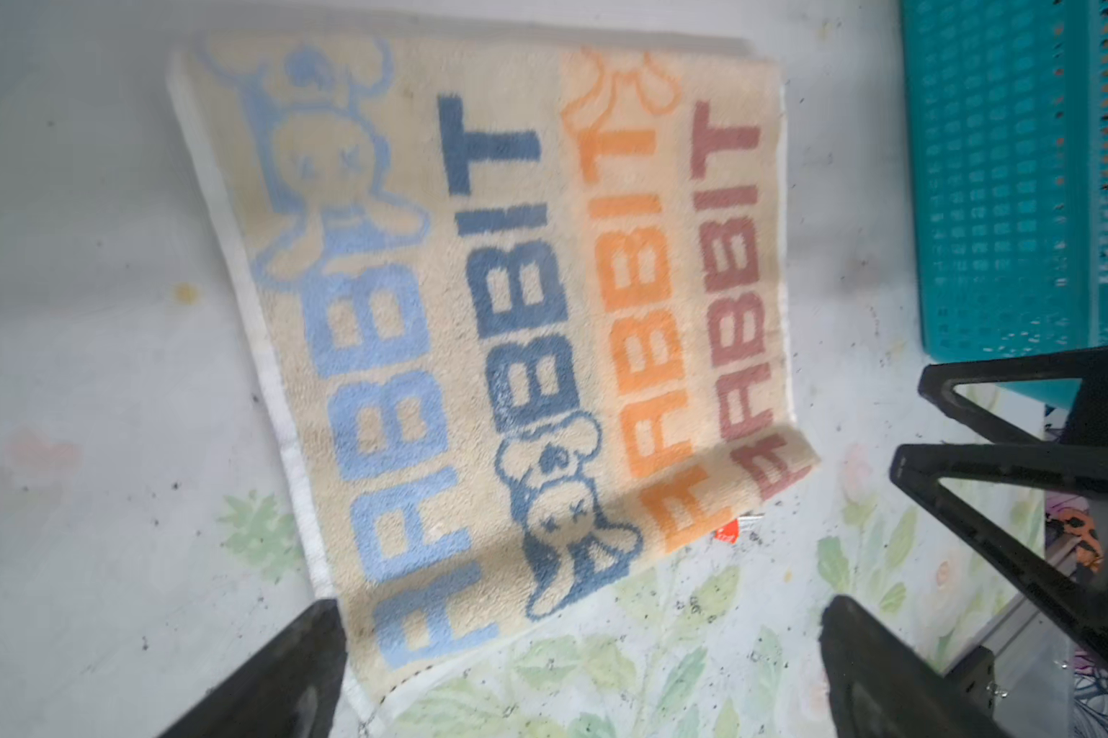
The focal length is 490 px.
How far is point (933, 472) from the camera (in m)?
0.173
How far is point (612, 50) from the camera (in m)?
0.221
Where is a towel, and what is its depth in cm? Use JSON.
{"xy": [499, 222], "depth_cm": 21.1}
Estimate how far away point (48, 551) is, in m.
0.151
